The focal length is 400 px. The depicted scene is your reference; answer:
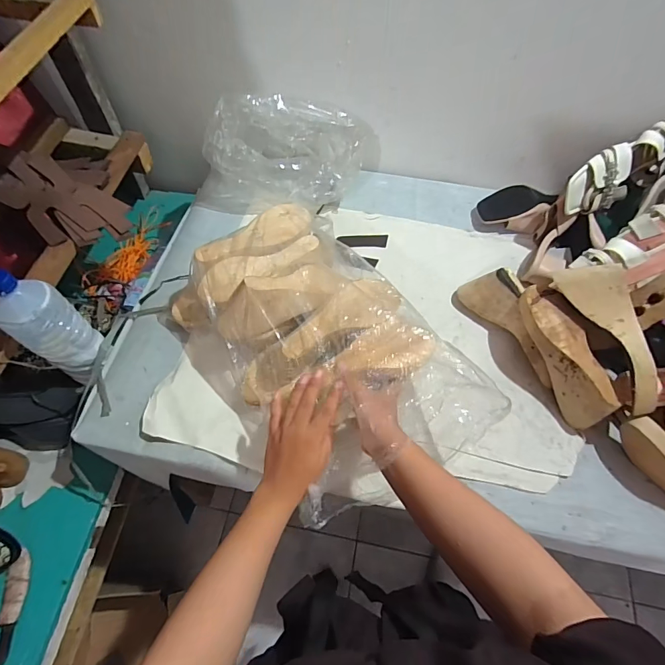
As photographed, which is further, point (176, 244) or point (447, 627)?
point (176, 244)

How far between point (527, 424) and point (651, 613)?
3.340 ft

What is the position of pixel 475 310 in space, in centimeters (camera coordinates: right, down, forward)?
(25.2, -4.0, 69.6)

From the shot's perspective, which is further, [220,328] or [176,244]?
[176,244]

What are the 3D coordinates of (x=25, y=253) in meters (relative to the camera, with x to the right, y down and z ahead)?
(-0.657, -0.170, 0.848)

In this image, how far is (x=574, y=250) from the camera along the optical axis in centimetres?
73.7

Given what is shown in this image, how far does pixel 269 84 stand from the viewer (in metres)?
0.742

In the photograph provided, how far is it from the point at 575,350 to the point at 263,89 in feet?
2.324

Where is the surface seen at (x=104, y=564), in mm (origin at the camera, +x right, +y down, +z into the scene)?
(-557, 569, 968)

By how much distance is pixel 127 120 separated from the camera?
87.3 centimetres

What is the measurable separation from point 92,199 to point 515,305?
76.2cm

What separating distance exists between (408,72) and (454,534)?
817mm

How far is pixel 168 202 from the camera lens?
41.00 inches

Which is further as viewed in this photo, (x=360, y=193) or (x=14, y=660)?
(x=360, y=193)

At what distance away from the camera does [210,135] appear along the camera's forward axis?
702 mm

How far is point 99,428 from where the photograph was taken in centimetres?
58.3

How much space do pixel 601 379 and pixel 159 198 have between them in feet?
3.504

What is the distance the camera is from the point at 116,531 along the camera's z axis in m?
1.003

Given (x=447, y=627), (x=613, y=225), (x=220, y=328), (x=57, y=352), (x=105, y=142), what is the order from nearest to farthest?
(x=447, y=627)
(x=220, y=328)
(x=57, y=352)
(x=613, y=225)
(x=105, y=142)

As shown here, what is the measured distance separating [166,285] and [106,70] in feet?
1.536

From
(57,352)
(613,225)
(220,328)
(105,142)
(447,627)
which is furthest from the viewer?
(105,142)

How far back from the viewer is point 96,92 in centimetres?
77.9

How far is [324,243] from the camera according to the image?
67.1 cm
